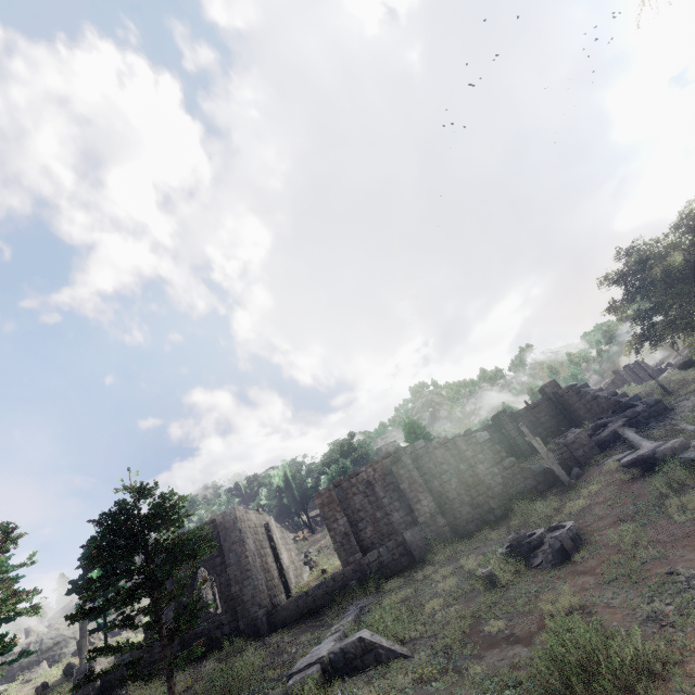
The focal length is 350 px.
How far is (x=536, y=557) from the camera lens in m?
12.0

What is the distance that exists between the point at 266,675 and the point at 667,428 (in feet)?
68.1

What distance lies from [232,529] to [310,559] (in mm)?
15694

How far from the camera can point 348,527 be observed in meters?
20.3

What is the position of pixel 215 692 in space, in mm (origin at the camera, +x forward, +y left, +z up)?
(11742, 4458, -11650)

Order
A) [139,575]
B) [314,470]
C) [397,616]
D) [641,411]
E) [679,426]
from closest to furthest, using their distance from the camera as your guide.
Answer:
[139,575], [397,616], [679,426], [641,411], [314,470]

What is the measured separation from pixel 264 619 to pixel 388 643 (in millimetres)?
11565

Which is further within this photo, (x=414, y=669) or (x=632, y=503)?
(x=632, y=503)

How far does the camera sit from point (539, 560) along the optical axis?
38.5 ft

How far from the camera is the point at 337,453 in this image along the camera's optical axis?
6412 centimetres

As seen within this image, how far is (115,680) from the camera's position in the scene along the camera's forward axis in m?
18.6

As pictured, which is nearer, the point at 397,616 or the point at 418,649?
the point at 418,649

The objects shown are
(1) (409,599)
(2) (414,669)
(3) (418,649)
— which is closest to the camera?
(2) (414,669)

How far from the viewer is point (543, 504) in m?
15.8

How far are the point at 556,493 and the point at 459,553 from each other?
19.2 ft

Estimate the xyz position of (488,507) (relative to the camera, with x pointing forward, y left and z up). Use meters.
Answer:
(19.44, -7.87, -8.96)

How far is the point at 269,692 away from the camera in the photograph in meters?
10.2

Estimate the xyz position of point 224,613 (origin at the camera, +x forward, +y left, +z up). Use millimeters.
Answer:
(19312, 6850, -14756)

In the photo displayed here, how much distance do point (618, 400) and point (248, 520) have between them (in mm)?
25120

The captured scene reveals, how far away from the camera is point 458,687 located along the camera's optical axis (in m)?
7.15

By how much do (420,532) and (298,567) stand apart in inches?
552

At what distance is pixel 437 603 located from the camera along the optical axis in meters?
12.5

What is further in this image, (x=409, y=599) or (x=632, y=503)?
(x=409, y=599)
